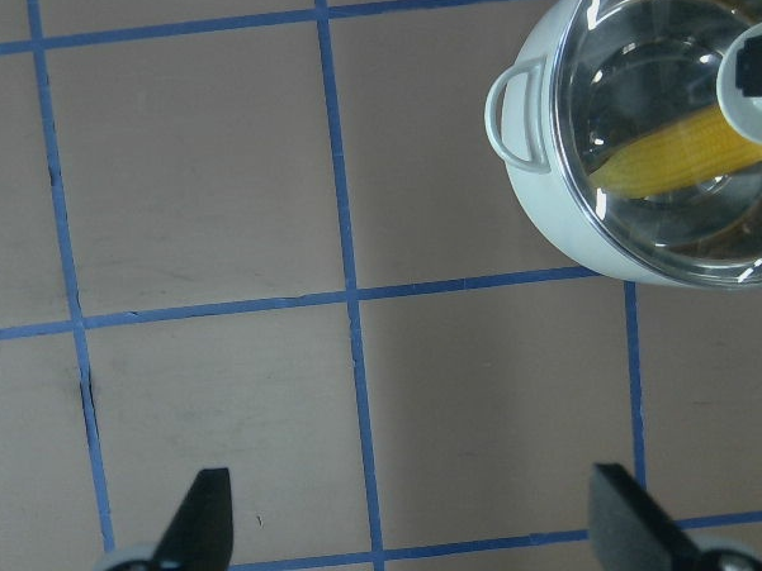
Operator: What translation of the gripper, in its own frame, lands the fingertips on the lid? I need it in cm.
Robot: 19.8 right, 11.7 up, 26.5 forward
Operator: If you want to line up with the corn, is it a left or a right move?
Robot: right
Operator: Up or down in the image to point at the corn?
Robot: up
